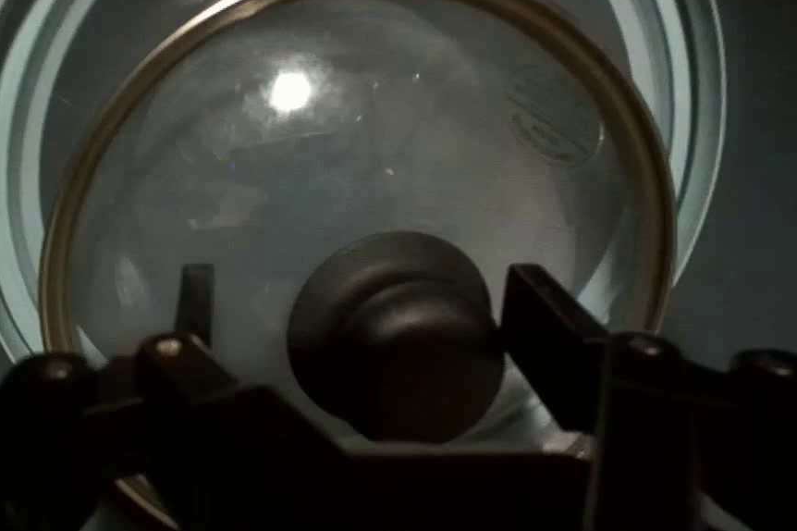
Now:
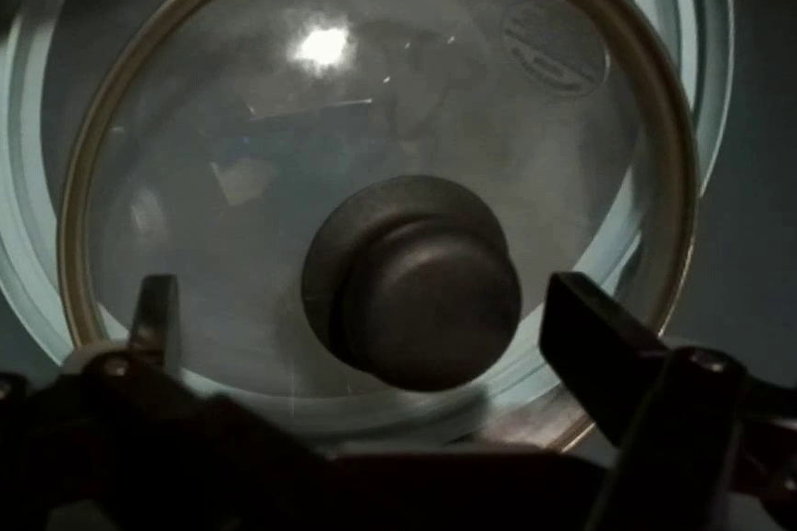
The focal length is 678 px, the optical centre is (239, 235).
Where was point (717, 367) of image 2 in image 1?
on the gripper
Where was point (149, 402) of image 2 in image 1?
on the gripper
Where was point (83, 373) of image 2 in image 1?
on the gripper
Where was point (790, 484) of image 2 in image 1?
on the gripper
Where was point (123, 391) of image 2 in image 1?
on the gripper
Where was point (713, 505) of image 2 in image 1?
on the gripper
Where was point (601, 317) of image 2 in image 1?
on the gripper
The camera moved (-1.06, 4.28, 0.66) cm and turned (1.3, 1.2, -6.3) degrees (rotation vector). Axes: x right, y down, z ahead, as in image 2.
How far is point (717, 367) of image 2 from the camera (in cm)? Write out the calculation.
In image 1: it moves with the camera, so can't triangulate
Depth by eye ≈ 11.4 cm
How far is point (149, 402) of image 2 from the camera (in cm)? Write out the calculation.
In image 1: it moves with the camera, so can't triangulate
Depth by eye ≈ 10.4 cm
